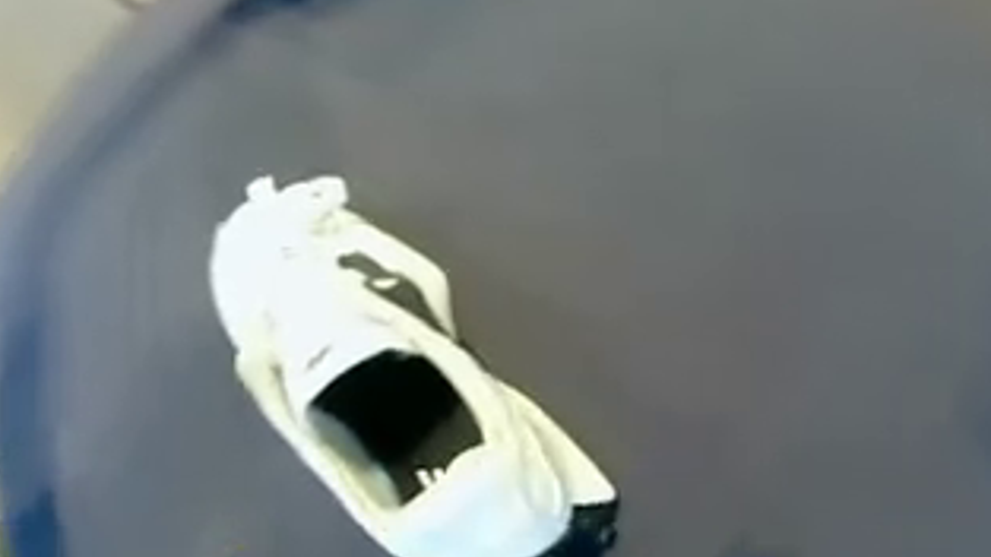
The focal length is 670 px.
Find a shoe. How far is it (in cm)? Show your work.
Pixel: (315, 378)
Endpoints: (309, 468), (462, 346)
Apparent span = sqrt((462 - 309)^2 + (468 - 346)^2) = 196 px
True span ≈ 7.9 cm
Depth = focal length * true span / apparent span = 670 * 7.9 / 196 = 27.0 cm
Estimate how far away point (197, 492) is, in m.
0.39
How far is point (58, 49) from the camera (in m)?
1.32
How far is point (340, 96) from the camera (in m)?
0.48
